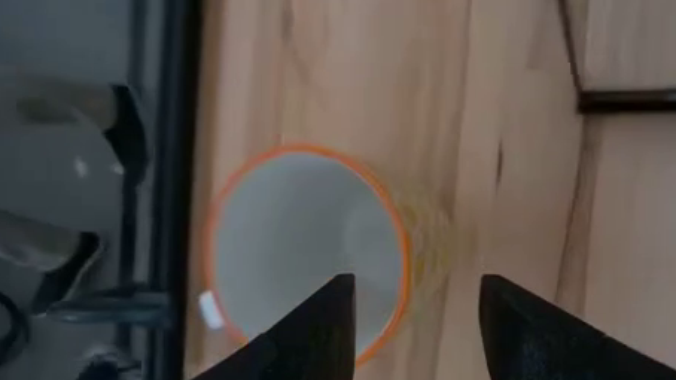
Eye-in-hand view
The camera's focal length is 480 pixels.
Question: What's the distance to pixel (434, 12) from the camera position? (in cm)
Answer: about 25.9cm

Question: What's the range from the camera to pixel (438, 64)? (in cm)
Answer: about 25.7cm

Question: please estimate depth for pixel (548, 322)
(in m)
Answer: about 0.076m

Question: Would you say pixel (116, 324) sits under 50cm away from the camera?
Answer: yes

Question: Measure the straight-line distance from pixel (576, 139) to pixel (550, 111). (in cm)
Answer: about 1.9cm

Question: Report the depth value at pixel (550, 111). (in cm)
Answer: about 23.1cm

